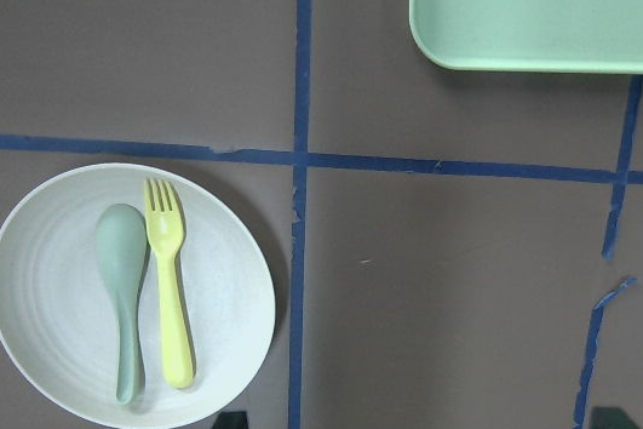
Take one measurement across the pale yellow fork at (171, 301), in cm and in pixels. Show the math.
Physical size ≈ 15.6 cm
Endpoints: (162, 180), (178, 388)
Size in the image = √((178 − 162)² + (388 − 180)²) = 209 px
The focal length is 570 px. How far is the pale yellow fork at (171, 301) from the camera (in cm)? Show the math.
Distance from the camera = focal length × physical size / size in the image = 570 × 15.6 / 209 = 42.5 cm
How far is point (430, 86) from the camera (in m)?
0.40
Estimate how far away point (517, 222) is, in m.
0.43
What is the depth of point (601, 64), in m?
0.39
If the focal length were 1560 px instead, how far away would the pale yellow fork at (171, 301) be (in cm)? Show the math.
Distance from the camera = focal length × physical size / size in the image = 1560 × 15.6 / 209 = 116.4 cm
